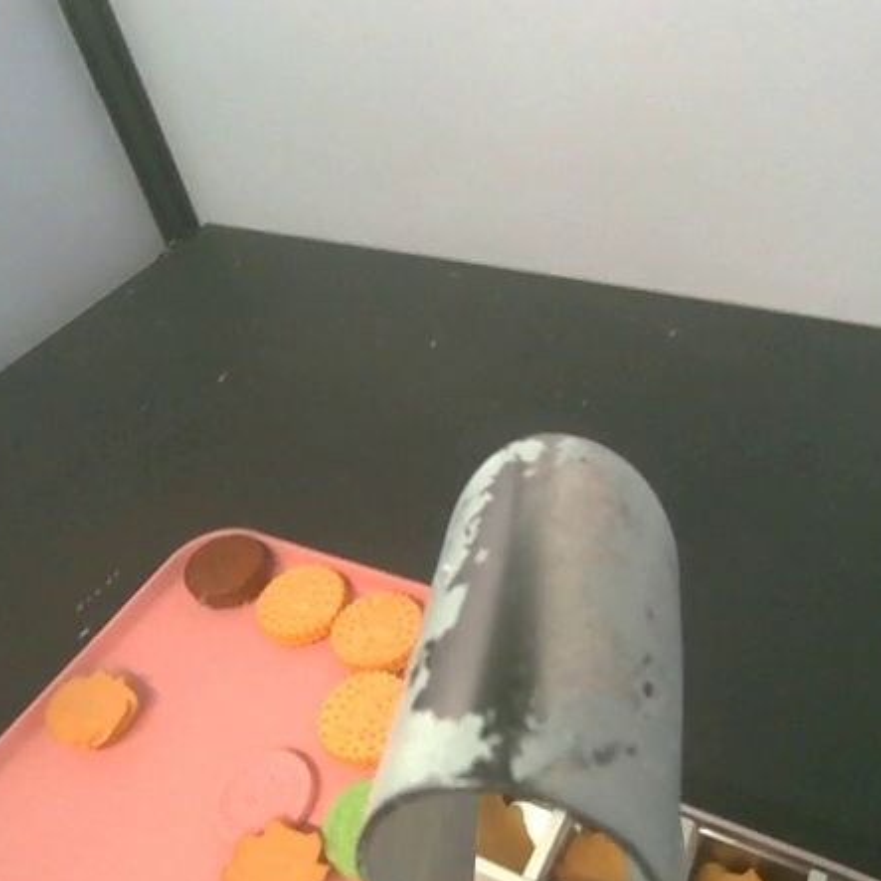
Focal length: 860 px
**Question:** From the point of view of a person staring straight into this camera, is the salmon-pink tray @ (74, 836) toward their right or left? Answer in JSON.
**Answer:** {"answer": "right"}

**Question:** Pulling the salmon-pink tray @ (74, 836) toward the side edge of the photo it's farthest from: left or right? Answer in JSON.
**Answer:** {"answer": "right"}

